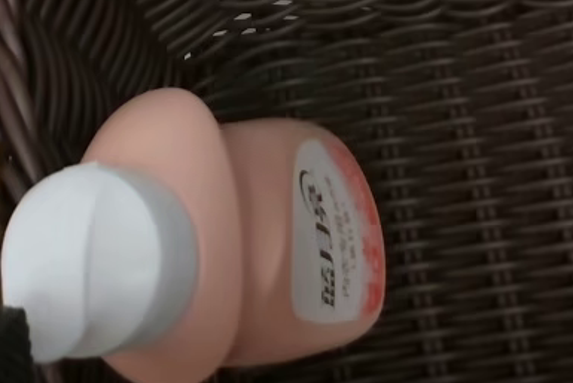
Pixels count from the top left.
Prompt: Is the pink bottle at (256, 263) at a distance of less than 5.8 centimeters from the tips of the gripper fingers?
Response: Yes

